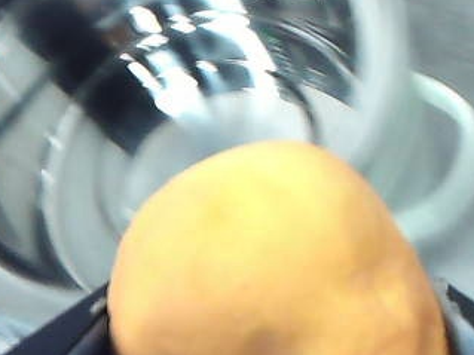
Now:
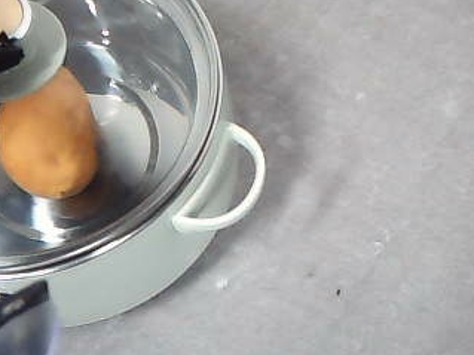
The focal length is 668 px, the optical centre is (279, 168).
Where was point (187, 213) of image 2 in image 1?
hidden
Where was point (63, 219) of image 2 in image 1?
hidden
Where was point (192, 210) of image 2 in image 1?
hidden
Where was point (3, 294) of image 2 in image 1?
hidden
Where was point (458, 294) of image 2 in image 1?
out of view
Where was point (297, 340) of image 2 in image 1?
out of view
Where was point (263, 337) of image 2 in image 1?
out of view
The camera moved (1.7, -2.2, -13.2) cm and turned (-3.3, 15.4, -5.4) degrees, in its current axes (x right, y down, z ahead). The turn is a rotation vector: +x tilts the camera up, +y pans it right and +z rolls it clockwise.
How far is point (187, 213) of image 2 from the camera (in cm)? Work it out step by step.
Same point in image 1: hidden, so can't triangulate
Depth ≈ 39.0 cm
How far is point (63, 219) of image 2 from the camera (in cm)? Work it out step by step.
Same point in image 1: hidden, so can't triangulate
Depth ≈ 47.6 cm
